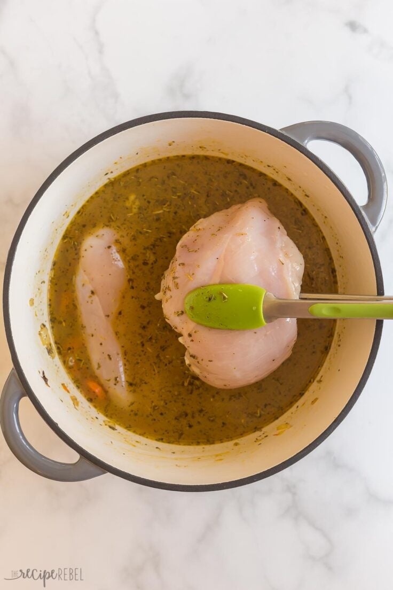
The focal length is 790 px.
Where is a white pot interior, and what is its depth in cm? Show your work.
Position in the image: (145, 448)
Edges: (154, 124), (227, 481)
Apparent span = sqrt((227 - 154)^2 + (481 - 124)^2) = 364 px
Real span ≈ 24.6 cm
Depth = focal length * real span / apparent span = 790 * 24.6 / 364 = 53.4 cm
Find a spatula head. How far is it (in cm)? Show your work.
Position in the image: (227, 306)
Edges: (184, 304), (261, 308)
Apparent span = sqrt((261 - 184)^2 + (308 - 304)^2) = 77 px
Real span ≈ 5.0 cm
Depth = focal length * real span / apparent span = 790 * 5.0 / 77 = 51.3 cm
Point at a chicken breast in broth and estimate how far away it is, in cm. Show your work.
Position in the image: (233, 262)
Edges: (226, 387), (240, 205)
Apparent span = sqrt((240 - 226)^2 + (387 - 205)^2) = 183 px
Real span ≈ 12.1 cm
Depth = focal length * real span / apparent span = 790 * 12.1 / 183 = 52.2 cm
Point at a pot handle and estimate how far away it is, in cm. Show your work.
Position in the image: (359, 155)
Edges: (314, 121), (386, 201)
Apparent span = sqrt((386 - 314)^2 + (201 - 121)^2) = 108 px
Real span ≈ 6.6 cm
Depth = focal length * real span / apparent span = 790 * 6.6 / 108 = 48.3 cm
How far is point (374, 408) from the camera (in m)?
0.564
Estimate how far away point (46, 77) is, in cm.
56.3
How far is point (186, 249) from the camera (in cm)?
53.6
